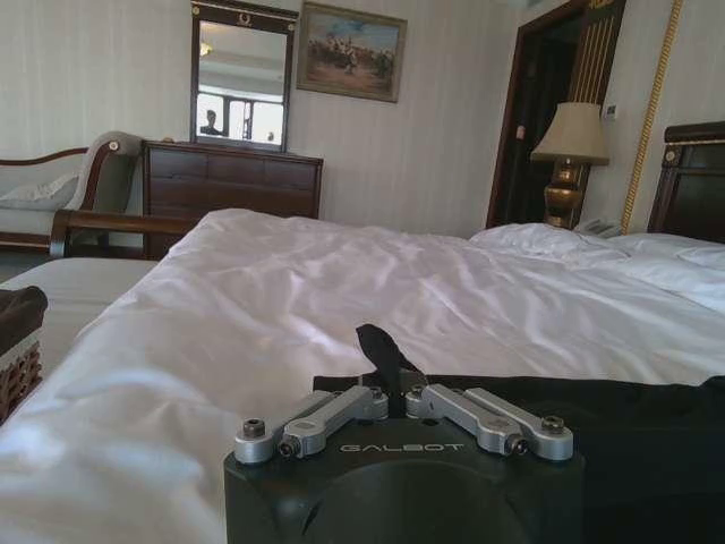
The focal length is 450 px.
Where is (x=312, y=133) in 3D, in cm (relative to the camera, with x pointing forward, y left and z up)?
(350.3, 41.4, 113.5)

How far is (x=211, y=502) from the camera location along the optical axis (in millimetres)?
234

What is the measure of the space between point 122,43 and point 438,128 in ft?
7.902

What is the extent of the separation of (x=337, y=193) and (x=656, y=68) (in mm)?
2244

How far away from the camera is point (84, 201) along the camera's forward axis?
2.589 metres

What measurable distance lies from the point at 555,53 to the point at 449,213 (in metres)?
1.499

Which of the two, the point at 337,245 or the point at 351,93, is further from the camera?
the point at 351,93

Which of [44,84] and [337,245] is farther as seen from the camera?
[44,84]

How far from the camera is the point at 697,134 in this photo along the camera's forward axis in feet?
6.698

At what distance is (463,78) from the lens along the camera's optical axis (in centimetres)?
365.7

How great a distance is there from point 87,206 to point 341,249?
2.202 meters

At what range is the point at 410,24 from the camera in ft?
11.358

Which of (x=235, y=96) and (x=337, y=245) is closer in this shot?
(x=337, y=245)

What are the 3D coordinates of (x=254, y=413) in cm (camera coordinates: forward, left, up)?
(34.9, 8.7, -10.6)

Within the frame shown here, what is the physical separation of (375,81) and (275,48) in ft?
2.584

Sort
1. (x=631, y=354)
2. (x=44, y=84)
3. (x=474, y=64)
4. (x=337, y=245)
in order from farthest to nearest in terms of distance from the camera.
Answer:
(x=474, y=64) → (x=44, y=84) → (x=337, y=245) → (x=631, y=354)

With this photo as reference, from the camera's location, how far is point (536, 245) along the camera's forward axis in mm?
1670

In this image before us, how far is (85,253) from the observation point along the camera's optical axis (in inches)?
125.68

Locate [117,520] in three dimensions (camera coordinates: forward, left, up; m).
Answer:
(0.205, 0.115, -0.112)

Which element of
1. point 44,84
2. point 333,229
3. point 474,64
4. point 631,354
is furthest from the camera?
point 474,64

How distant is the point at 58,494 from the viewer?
0.207 meters

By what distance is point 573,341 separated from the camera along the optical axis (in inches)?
24.54

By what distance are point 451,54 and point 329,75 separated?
101.7cm
